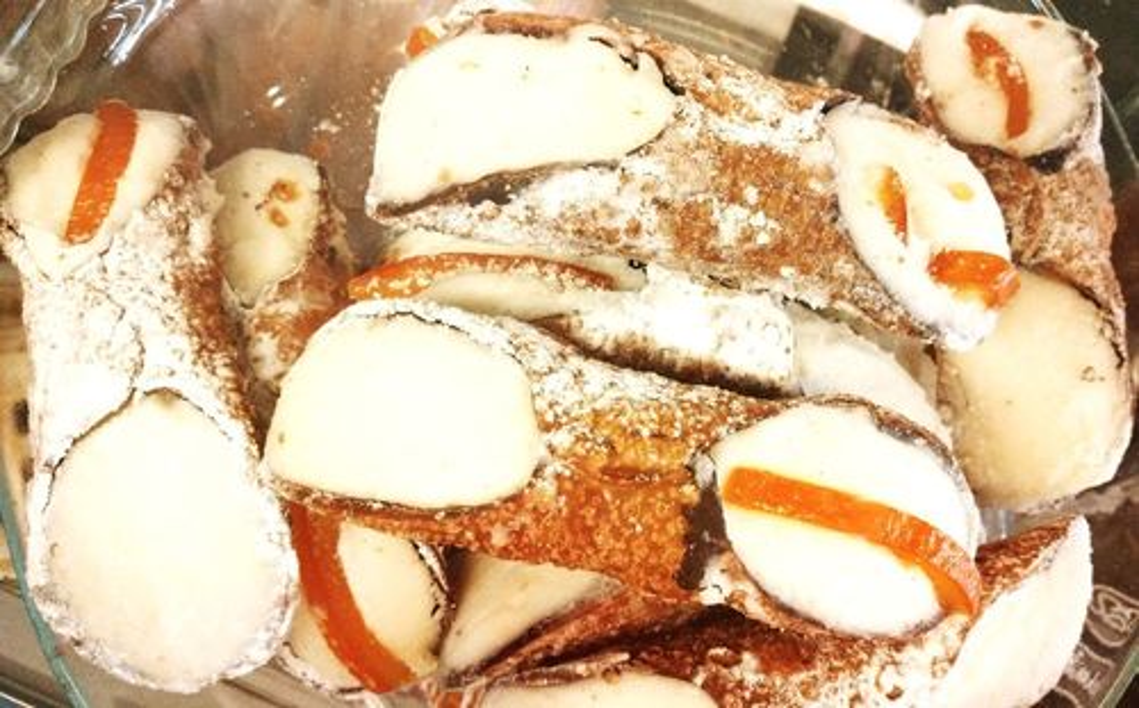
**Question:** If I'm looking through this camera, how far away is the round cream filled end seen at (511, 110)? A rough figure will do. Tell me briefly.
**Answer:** 38 cm.

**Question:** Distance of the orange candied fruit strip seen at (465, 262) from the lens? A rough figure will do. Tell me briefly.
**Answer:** 40 cm from the camera.

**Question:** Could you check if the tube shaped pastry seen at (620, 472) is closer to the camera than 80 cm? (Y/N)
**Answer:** Y.

